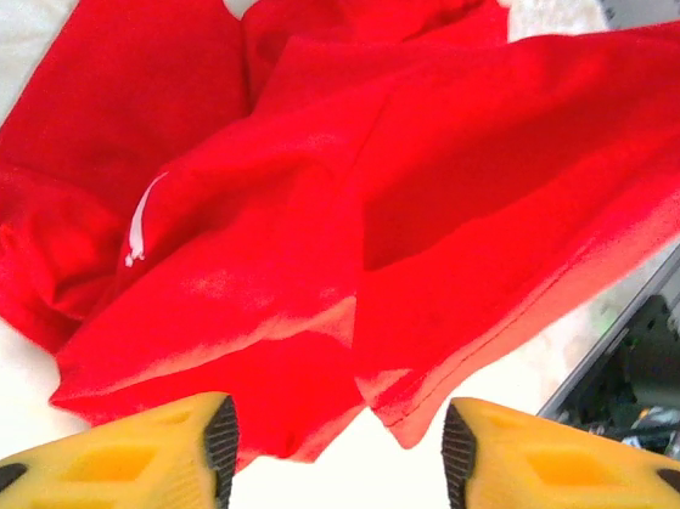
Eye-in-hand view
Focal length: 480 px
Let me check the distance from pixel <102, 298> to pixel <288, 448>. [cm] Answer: 12.1 centimetres
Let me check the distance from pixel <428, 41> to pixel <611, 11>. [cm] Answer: 40.9 centimetres
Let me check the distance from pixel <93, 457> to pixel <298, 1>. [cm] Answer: 32.0 centimetres
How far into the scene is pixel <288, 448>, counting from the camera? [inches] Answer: 9.9 inches
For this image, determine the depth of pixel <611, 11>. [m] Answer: 0.609 metres
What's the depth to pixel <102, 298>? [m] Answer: 0.209 metres
